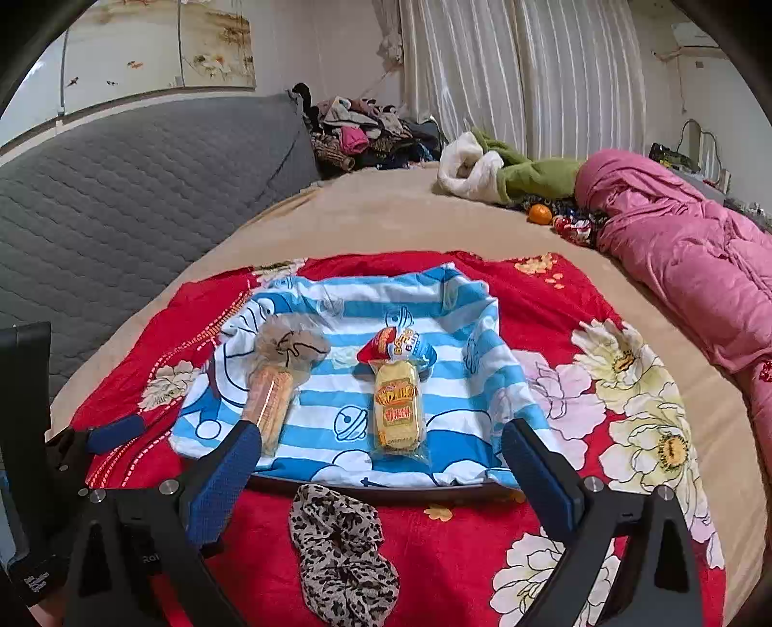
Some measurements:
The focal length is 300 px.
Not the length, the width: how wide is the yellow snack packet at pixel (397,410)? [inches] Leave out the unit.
1.6
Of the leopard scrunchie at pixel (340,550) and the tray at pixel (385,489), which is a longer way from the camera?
tray
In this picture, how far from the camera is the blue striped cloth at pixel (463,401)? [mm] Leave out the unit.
276
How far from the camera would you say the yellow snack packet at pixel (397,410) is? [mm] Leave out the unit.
241
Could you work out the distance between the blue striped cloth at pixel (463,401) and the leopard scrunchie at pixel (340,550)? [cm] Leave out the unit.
17.7
